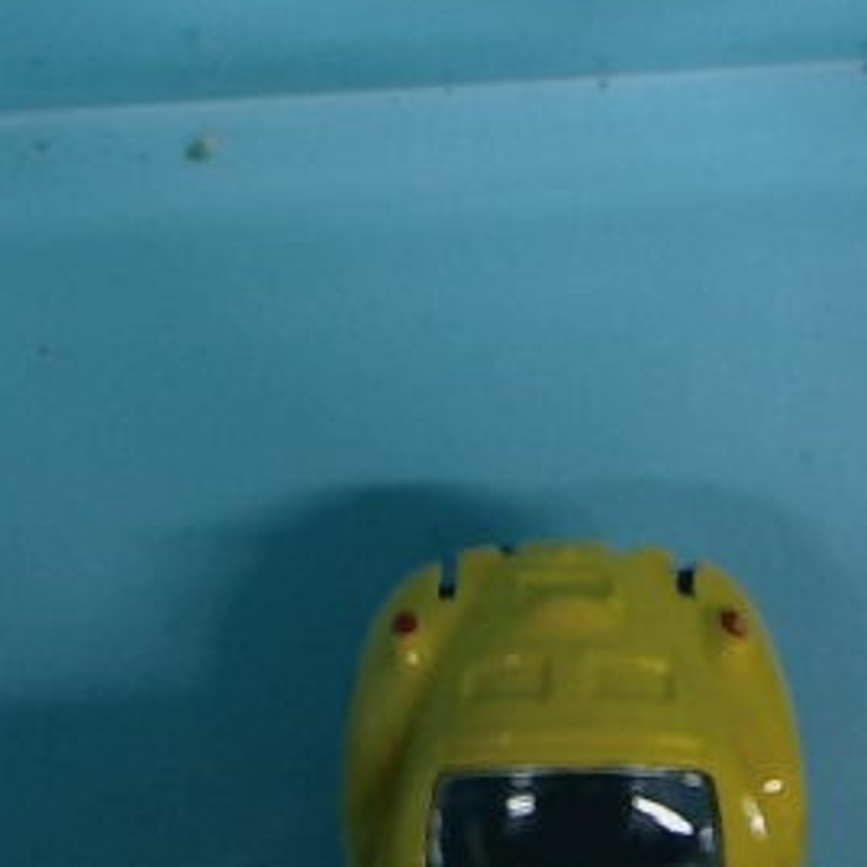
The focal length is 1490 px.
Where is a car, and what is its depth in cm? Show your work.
Position in the image: (578, 807)
Edge pixels: (346, 778), (804, 778)
Apparent size = 804 - 346 = 458 px
Actual size: about 4.3 cm
Distance from the camera = focal length * actual size / apparent size = 1490 * 4.3 / 458 = 14.0 cm
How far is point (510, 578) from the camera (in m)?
0.150
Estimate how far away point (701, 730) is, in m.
0.133
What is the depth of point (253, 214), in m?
0.187
